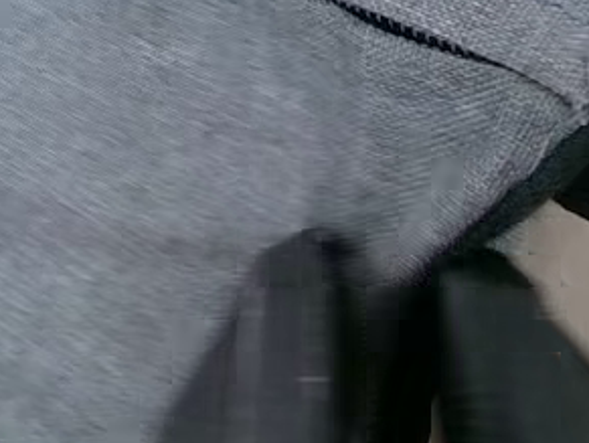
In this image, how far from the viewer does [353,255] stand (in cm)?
8.9

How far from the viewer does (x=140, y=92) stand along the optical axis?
0.111 metres

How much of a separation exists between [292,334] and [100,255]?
46mm

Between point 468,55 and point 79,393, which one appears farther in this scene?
point 79,393

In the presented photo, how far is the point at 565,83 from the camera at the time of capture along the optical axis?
79mm

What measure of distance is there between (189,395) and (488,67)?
45mm

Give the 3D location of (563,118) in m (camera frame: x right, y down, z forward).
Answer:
(0.027, -0.010, 0.079)

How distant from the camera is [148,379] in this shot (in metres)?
0.105

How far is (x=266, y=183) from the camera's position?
0.324 ft

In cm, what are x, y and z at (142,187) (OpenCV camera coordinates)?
(-2.1, -0.5, 10.8)

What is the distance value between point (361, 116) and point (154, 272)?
1.34 inches

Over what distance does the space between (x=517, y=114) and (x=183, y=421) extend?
1.76 inches

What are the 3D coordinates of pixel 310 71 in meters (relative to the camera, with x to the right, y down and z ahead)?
(0.002, -0.019, 0.100)

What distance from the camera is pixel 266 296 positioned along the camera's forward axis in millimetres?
78

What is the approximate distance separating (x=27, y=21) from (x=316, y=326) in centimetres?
7.7

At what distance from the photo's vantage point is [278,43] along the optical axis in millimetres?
103

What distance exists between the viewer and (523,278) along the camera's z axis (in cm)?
8.1

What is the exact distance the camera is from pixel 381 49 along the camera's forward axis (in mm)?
93

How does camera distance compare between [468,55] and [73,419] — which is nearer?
[468,55]
